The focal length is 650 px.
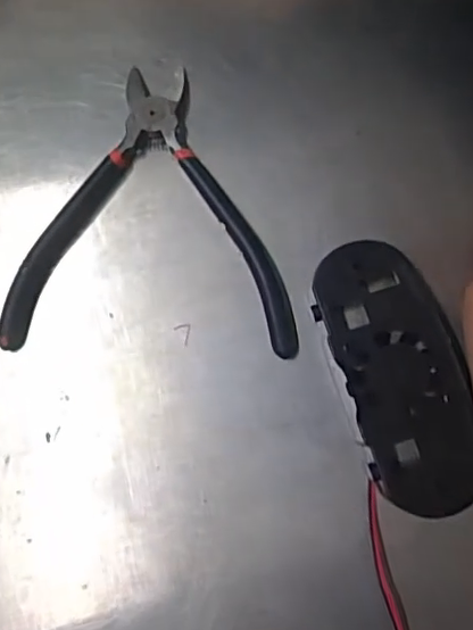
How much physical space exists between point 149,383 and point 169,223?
0.075m

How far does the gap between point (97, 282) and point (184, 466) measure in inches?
3.63

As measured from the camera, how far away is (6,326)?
294 millimetres

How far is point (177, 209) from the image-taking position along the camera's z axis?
0.303 metres

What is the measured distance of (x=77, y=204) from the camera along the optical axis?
298mm

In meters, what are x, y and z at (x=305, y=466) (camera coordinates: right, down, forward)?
(0.030, 0.066, 0.290)

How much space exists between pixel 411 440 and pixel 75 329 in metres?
0.155

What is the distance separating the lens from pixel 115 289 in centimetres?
29.8

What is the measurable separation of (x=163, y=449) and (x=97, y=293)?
0.077 meters

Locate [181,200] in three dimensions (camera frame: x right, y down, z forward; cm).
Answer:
(-2.6, -5.4, 30.4)

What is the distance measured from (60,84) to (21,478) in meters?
0.261

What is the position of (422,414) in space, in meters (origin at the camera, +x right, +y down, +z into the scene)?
(0.077, 0.041, 0.277)

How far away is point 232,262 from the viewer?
29.5 centimetres

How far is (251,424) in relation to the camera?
0.291 m

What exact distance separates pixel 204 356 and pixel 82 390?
2.25 inches

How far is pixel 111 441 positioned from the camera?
0.955 ft

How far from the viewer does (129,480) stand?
28.6 centimetres

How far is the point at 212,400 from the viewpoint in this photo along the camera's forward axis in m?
0.293
